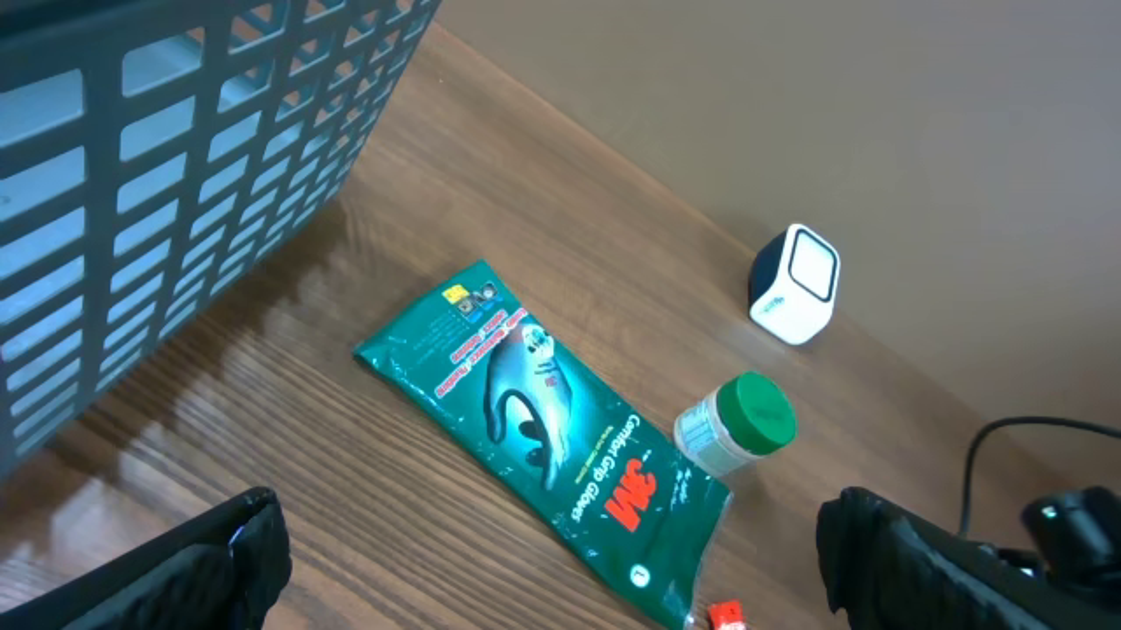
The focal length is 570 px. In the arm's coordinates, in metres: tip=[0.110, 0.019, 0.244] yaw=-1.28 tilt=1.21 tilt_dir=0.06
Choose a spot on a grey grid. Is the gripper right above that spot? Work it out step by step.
Grey grid: pixel (95, 326)
Going straight down, the gripper lands: below the picture
Error right in the picture ≈ -0.120 m
Error up in the picture ≈ 0.107 m
Picture right, in the arm's axes = (cos(yaw), sin(yaw)) = (cos(-1.28), sin(-1.28)) = (0.287, -0.958)
Picture up, in the arm's axes = (-sin(yaw), cos(yaw)) = (0.958, 0.287)
Move = error right × picture right + error up × picture up = -0.120 × (0.287, -0.958) + 0.107 × (0.958, 0.287) = (0.068, 0.146) m
Goal = tip + move = (0.110, 0.019) + (0.068, 0.146) = (0.178, 0.165) m
Length of the move = √(0.068² + 0.146²) = 0.161 m
Lined up (within 0.02 m)? 0.161 ≥ 0.02, so no
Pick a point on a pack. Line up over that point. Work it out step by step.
Pack: pixel (468, 352)
Going straight down, the gripper lands: below the picture
Error right in the picture ≈ 0.064 m
Error up in the picture ≈ 0.207 m
Picture right, in the arm's axes = (cos(yaw), sin(yaw)) = (cos(-1.28), sin(-1.28)) = (0.287, -0.958)
Picture up, in the arm's axes = (-sin(yaw), cos(yaw)) = (0.958, 0.287)
Move = error right × picture right + error up × picture up = 0.064 × (0.287, -0.958) + 0.207 × (0.958, 0.287) = (0.217, -0.002) m
Goal = tip + move = (0.110, 0.019) + (0.217, -0.002) = (0.327, 0.017) m
Length of the move = √(0.217² + (-0.002)²) = 0.217 m
Lined up already (within 0.02 m)? 0.217 ≥ 0.02, so no
